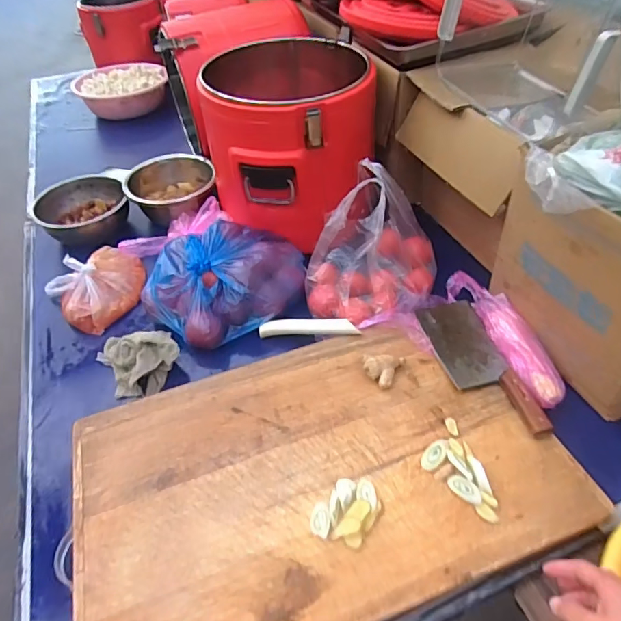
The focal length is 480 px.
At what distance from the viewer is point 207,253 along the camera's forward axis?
95.6 cm

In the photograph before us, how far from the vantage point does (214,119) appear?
0.973m

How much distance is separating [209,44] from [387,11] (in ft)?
1.379

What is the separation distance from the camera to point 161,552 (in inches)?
25.48

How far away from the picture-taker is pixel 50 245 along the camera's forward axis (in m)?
1.214

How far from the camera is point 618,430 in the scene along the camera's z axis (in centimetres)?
77.2

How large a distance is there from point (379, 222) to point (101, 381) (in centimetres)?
59.7

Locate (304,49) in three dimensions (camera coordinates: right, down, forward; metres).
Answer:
(-0.013, -0.576, 1.067)

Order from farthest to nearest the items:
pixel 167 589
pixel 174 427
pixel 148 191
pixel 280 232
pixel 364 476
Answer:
pixel 148 191
pixel 280 232
pixel 174 427
pixel 364 476
pixel 167 589

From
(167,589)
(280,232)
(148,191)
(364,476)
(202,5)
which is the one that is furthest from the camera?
(202,5)

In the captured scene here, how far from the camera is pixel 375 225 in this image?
91.2cm

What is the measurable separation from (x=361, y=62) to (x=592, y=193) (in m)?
0.588

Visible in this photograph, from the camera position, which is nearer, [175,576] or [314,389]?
[175,576]

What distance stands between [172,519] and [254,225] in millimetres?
633

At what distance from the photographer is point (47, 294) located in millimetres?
1060

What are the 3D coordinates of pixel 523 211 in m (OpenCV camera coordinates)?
(0.336, -0.156, 0.761)

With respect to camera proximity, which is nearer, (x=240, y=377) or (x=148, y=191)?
(x=240, y=377)

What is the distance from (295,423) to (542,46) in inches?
36.76

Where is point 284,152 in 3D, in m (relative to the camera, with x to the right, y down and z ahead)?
(-0.049, -0.303, 0.925)

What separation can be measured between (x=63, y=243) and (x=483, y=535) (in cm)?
112.1

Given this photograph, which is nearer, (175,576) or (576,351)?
(175,576)

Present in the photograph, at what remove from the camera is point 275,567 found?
62.3 cm

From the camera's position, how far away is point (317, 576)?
610mm
